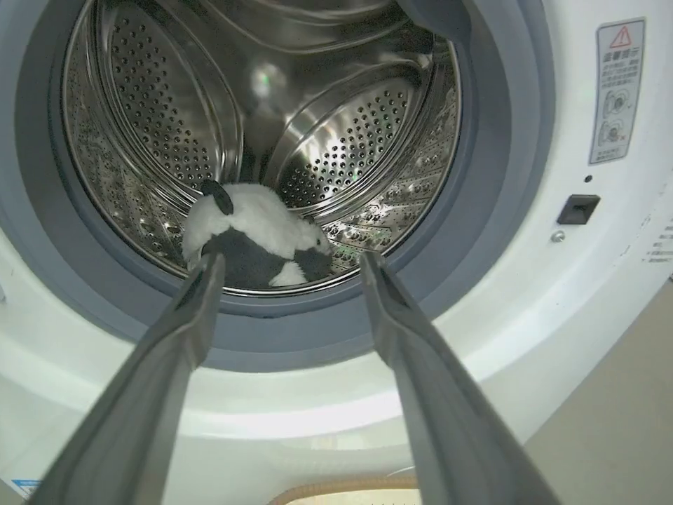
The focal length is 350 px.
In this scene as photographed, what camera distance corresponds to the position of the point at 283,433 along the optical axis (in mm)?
334

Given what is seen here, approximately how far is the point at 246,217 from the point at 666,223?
1.181 feet

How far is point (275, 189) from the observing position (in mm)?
607

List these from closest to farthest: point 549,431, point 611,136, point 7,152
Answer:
point 7,152
point 611,136
point 549,431

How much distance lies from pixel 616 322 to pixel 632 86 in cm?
19.0

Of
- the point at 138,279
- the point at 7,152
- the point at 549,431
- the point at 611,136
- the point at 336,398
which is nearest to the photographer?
the point at 7,152

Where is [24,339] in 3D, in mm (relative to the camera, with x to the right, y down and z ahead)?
(-242, 68, 236)

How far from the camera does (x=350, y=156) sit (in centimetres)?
60.5

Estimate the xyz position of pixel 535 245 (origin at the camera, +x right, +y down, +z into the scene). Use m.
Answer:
(0.140, -0.005, 0.257)

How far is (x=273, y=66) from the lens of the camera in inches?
19.41

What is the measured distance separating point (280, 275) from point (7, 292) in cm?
27.1

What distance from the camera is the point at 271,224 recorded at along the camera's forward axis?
417 millimetres

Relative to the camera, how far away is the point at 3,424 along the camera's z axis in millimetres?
267

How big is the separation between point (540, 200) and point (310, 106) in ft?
1.33

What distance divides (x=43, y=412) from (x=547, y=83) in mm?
435

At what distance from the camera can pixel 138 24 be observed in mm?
433

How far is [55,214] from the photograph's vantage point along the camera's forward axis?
0.20m

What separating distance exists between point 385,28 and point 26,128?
1.590ft

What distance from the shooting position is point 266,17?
1.489 feet

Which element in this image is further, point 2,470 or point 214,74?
point 214,74

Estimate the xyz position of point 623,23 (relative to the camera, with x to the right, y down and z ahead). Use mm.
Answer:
(144, -115, 175)

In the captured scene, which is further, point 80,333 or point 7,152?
point 80,333

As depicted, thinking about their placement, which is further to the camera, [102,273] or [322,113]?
[322,113]
